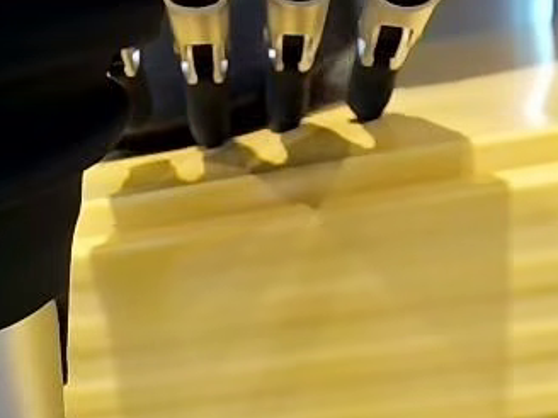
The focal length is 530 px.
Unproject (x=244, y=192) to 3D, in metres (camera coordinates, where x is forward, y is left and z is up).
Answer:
(0.139, 0.009, 0.004)

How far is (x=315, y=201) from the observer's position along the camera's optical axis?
0.449 feet

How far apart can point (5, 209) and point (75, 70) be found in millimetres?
16

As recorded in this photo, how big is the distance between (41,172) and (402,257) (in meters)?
0.101

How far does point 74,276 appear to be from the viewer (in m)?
0.139

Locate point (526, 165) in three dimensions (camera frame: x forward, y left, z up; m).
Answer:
(0.132, -0.060, 0.010)

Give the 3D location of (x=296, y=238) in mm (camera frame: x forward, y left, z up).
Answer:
(136, -5, -8)

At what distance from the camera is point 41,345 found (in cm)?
7.1

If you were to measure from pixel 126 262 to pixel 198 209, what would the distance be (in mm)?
23

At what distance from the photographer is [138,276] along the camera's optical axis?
139mm

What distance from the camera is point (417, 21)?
0.129 meters

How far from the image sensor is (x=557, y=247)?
0.438 ft

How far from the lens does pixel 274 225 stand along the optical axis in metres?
0.136

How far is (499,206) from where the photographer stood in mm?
131

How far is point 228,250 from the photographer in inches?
5.42
